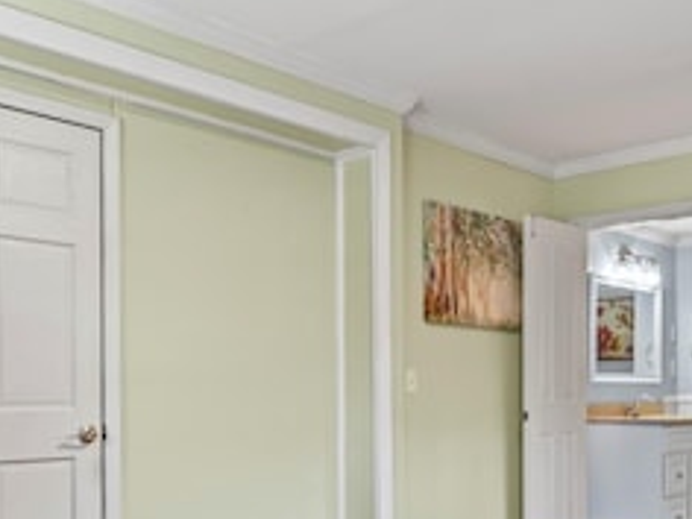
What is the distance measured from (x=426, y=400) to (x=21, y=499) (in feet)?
7.25

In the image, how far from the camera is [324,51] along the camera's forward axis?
12.7 ft

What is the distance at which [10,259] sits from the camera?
3.23 m

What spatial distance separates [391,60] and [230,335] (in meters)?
1.38

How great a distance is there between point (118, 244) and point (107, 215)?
0.40 feet

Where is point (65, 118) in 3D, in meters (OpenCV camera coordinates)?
(-1.06, -0.51, 3.45)

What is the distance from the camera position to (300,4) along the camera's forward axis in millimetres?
3443

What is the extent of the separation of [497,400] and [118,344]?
2463 mm

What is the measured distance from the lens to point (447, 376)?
15.8ft

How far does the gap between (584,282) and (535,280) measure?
55cm

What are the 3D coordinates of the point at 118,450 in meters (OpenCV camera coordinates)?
(-0.90, 0.76, 3.43)

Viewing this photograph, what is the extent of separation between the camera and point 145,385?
11.7 ft

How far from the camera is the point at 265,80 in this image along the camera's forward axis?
3848mm

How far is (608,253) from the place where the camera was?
6.91m

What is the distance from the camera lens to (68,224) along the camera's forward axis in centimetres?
341

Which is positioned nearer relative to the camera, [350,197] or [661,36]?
[661,36]

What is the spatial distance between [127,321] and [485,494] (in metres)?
2.45

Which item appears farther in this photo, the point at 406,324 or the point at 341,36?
the point at 406,324

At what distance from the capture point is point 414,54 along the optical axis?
3.92 meters

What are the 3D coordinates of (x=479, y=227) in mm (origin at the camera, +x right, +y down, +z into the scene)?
(756, -160, 5086)
